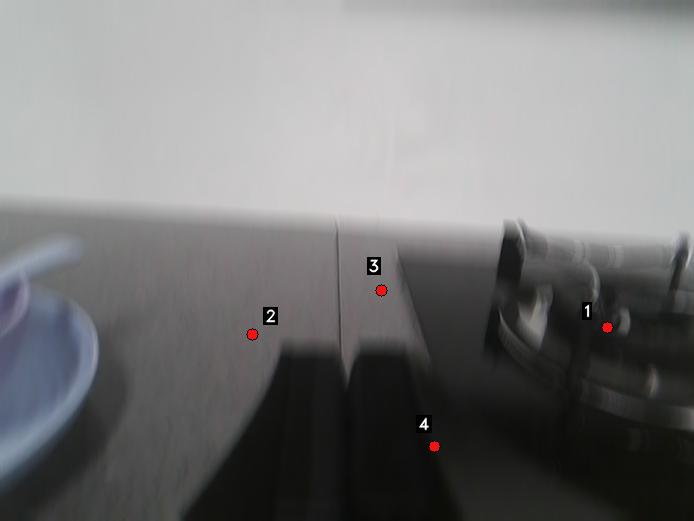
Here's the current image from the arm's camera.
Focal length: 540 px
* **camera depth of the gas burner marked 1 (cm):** 34.1
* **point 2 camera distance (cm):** 37.8
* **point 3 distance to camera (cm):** 47.1
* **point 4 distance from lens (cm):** 7.6
